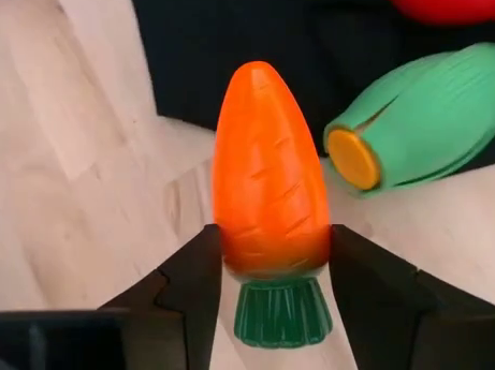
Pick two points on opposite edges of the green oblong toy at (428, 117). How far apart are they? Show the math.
Actual size ≈ 4.8 cm
Edges: (408, 64), (449, 173)
Apparent size = sqrt((449 - 408)^2 + (173 - 64)^2) = 116 px
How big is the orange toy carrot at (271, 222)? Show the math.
Actual size ≈ 8.5 cm
Edges: (254, 62), (285, 346)
Apparent size = sqrt((285 - 254)^2 + (346 - 62)^2) = 286 px
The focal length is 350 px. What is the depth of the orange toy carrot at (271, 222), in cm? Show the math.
Depth = focal length * actual size / apparent size = 350 * 8.5 / 286 = 10.4 cm
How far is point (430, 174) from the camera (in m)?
0.142
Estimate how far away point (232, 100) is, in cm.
10.9
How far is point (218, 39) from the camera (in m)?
0.193
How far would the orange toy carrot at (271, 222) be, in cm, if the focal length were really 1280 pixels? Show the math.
Depth = focal length * actual size / apparent size = 1280 * 8.5 / 286 = 38.0 cm
